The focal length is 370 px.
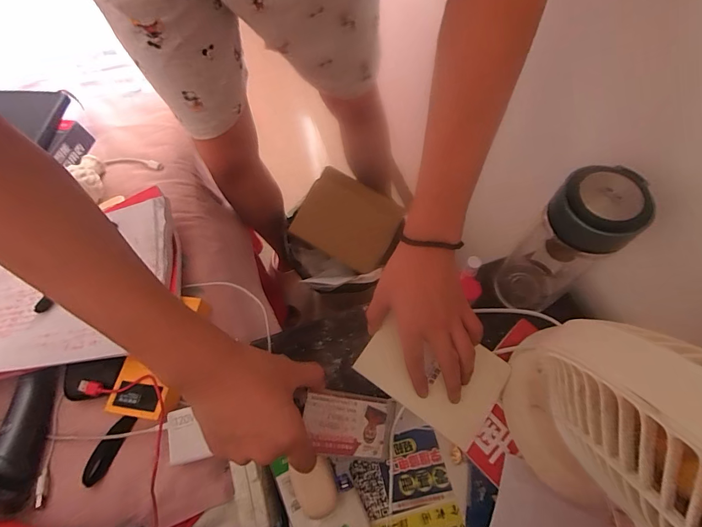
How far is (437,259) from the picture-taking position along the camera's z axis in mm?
340

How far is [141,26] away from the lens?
0.41m

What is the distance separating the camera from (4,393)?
485 mm

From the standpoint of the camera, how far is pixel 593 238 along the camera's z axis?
305 mm

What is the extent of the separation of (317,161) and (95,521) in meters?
2.30

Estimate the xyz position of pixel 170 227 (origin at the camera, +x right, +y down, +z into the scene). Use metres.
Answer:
(-0.245, -0.049, 0.497)

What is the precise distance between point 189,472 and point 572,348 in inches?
15.97

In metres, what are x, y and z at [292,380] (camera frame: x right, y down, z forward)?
(-0.049, 0.098, 0.306)

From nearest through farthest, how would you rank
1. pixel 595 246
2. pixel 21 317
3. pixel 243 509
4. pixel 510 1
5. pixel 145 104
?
pixel 510 1
pixel 595 246
pixel 243 509
pixel 21 317
pixel 145 104

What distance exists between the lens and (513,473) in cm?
36.8

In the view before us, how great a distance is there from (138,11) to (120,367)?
403 mm

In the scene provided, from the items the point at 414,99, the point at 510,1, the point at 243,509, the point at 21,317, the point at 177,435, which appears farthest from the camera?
the point at 414,99

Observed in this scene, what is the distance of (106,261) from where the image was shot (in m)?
0.25

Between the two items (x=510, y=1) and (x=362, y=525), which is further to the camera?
(x=362, y=525)

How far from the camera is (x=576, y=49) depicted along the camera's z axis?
1.308ft

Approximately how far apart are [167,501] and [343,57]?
0.59 metres

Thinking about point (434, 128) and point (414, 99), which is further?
point (414, 99)

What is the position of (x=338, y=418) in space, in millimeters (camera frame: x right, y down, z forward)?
(-13, 149, 354)

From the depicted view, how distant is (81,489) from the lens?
1.318ft

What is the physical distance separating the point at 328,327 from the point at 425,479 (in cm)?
20.1

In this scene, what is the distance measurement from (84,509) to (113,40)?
1.61m

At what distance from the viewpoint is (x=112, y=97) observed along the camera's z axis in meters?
0.68

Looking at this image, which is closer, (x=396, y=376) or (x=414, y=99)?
(x=396, y=376)
